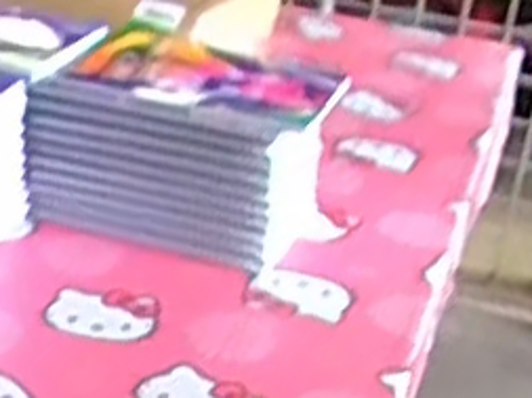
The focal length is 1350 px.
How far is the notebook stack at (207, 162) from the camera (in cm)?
105.6
